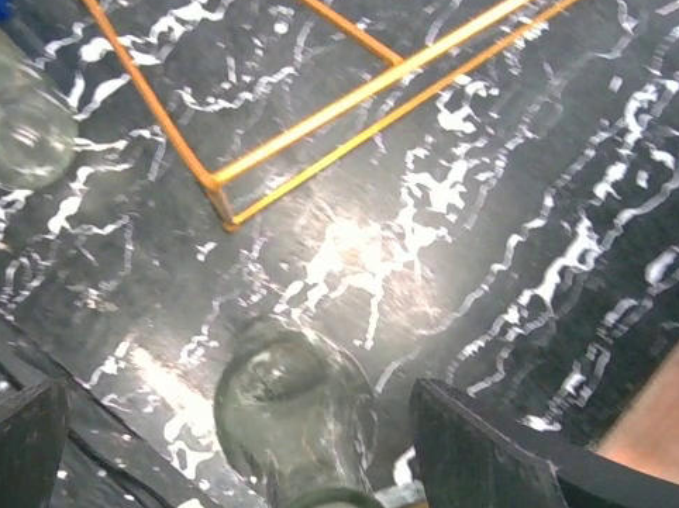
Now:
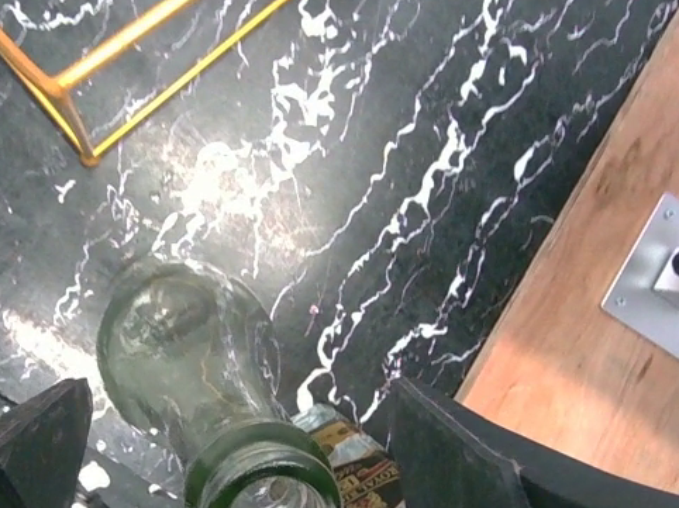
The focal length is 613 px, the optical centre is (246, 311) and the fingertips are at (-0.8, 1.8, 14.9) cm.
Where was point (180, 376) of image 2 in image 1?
[282, 435]
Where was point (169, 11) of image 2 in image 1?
[329, 117]
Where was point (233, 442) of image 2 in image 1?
[316, 499]
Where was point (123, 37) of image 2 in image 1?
[279, 140]
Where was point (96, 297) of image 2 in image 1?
[220, 349]
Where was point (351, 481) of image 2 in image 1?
out of view
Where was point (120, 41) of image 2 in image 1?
[275, 144]
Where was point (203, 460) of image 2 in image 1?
out of view
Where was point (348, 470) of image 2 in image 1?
out of view
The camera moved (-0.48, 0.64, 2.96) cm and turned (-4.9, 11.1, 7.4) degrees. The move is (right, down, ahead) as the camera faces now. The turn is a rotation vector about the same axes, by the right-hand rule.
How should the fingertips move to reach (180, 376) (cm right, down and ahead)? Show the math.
Match in image 1: (282, 435)
Lens distortion: small
Corrected for the turn = (282, 435) rotated by (4.9, -11.1, -7.4) degrees = (176, 384)
Disparity in y = 384 - 376 = 8 px, too small to triangulate
Depth ≈ 18.4 cm
Right of the camera = (x - centre x) × depth / focal length = (180 - 246) × 18.4 / 613 = -2.0 cm
Down from the camera = (y - centre y) × depth / focal length = (376 - 311) × 18.4 / 613 = 2.0 cm
From the fingertips = (right, down, depth) - fingertips = (-2.0, 2.0, 18.4) - (-0.8, 1.8, 14.9) = (-1.2, 0.2, 3.5) cm
Between the fingers? no
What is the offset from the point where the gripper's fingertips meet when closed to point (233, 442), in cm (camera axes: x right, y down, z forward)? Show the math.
Match in image 1: (316, 499)
Lens distortion: small
Corrected for the turn = (316, 499) rotated by (4.9, -11.1, -7.4) degrees = (217, 439)
Disparity in x = 217 - 233 = -16 px
Pixels from centre = 217 - 246 = -29 px
Depth = (focal length × move right - pixels from centre × move ahead) / disparity = (613 × (-0.48) - (-29) × 2.96) / (-16) = (-294.24 - (-85.84)) / (-16) = -208.4 / (-16) = 13.0 cm
Right of the camera = (x - centre x) × depth / focal length = (233 - 246) × 13.0 / 613 = -0.3 cm
Down from the camera = (y - centre y) × depth / focal length = (442 - 311) × 13.0 / 613 = 2.8 cm
From the fingertips = (right, down, depth) - fingertips = (-0.3, 2.8, 13.0) - (-0.8, 1.8, 14.9) = (0.5, 1.0, -1.9) cm
Between the fingers? yes
